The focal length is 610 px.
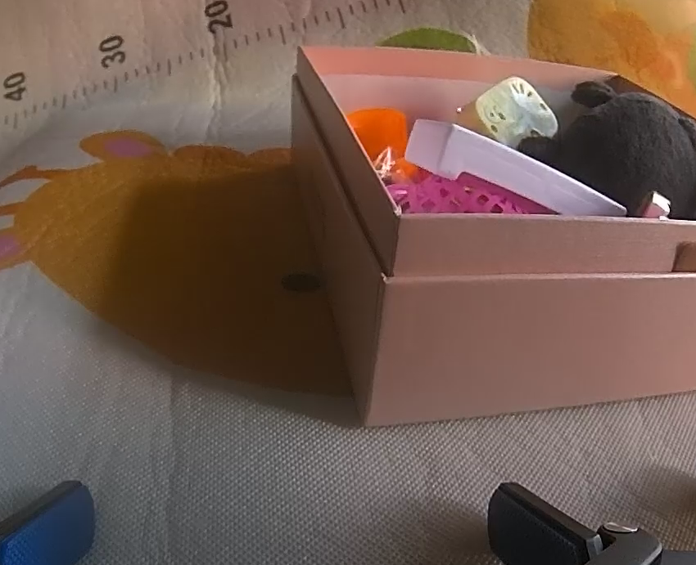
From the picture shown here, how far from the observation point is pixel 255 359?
0.638 feet

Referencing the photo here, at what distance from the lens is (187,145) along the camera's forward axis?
1.119ft

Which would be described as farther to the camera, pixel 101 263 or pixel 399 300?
pixel 101 263

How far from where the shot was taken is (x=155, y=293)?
0.216m

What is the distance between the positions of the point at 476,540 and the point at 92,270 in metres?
0.169

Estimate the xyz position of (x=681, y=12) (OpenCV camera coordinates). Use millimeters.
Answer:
(277, -225, 406)

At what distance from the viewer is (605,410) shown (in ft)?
0.608

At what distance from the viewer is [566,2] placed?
420mm

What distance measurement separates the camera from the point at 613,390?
0.182 meters

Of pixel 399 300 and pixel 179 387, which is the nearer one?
pixel 399 300

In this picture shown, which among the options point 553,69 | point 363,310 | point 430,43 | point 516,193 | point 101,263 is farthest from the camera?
point 430,43

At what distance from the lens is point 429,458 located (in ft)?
0.547

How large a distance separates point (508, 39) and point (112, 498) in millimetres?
425

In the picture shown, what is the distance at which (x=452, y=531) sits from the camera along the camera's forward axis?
0.147m

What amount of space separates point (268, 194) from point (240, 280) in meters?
0.075

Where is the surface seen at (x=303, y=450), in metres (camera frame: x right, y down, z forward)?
(-0.012, 0.047, 0.166)

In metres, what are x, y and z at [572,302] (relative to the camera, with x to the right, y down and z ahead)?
(0.061, 0.004, 0.157)

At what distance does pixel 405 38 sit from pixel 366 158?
33.3cm

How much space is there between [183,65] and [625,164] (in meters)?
0.371

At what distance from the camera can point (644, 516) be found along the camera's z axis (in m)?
0.151

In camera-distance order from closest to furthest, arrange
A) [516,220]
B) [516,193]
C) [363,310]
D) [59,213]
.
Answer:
[516,220] < [363,310] < [516,193] < [59,213]

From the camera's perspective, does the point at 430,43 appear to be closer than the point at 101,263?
No

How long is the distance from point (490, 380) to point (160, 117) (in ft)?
1.015
